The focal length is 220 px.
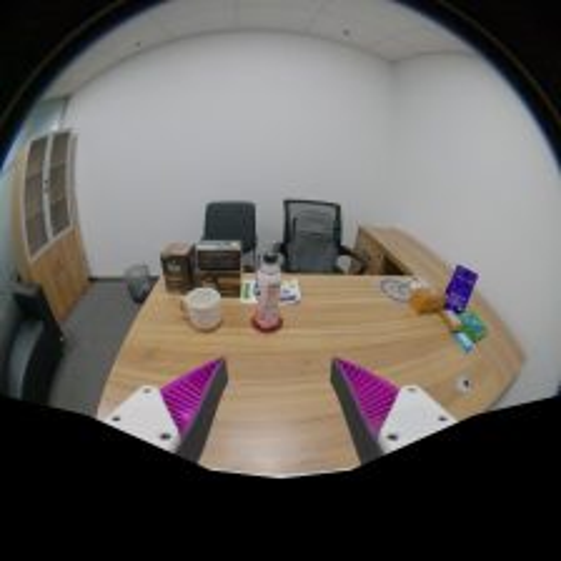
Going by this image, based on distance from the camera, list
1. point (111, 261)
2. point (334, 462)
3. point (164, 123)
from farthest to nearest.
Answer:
1. point (111, 261)
2. point (164, 123)
3. point (334, 462)

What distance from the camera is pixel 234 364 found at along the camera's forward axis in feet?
1.575

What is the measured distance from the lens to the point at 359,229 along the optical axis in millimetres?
1580

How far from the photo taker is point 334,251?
4.722 ft

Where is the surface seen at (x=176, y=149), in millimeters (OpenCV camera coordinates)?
(-860, -1077, 1411)

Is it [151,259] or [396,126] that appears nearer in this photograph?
[396,126]

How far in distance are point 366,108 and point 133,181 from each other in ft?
7.129

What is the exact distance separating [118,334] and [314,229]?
170.0cm

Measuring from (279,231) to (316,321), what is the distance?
1.407m

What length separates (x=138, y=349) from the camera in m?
0.466

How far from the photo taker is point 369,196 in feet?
5.981

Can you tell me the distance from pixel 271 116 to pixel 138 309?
6.532ft

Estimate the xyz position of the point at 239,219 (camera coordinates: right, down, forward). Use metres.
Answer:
(-0.304, -0.442, 1.537)

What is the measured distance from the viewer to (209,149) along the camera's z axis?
4.812 feet

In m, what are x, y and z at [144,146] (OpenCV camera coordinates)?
(-1.178, -1.146, 1.325)

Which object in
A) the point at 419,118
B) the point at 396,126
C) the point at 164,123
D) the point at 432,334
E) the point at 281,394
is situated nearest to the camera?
the point at 281,394

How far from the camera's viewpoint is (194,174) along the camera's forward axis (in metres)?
1.558

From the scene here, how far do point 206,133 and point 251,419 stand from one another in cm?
185.2

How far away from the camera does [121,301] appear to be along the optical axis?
5.529ft

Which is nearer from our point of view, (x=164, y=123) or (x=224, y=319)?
(x=224, y=319)

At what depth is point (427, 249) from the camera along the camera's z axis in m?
1.326

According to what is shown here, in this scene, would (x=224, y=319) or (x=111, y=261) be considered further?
(x=111, y=261)

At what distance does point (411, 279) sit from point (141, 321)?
1.104m
